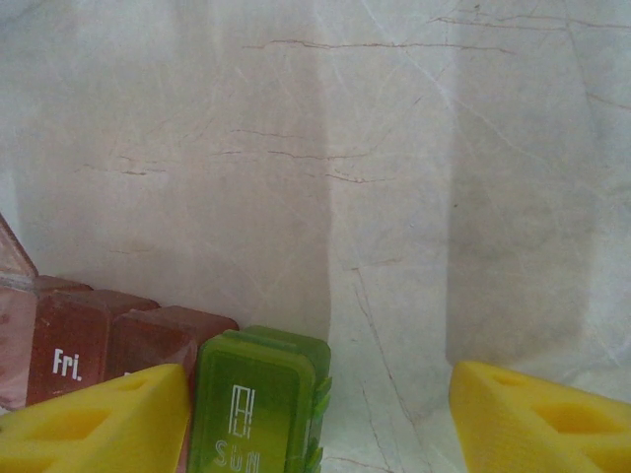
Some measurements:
The distance separating the pale marbled counter located at column 413, row 148 and the spot at pixel column 464, row 356 is roughly 5.4 centimetres.
Relative to the camera, the pale marbled counter located at column 413, row 148 sits at a depth of 9.9 centimetres.
The spot at pixel column 247, row 27 is at a depth of 11.5 centimetres.
The spot at pixel column 464, row 356 appears at a camera distance of 9.5 centimetres.
The depth at the spot at pixel column 175, row 95 is 12.3 centimetres.
From where the picture was taken, the spot at pixel column 548, row 160 is about 8.9 centimetres away.
The distance from the camera to the spot at pixel column 476, row 335 is 9.4 centimetres.
The distance between the lens and the spot at pixel column 347, row 140 is 10.5 centimetres.
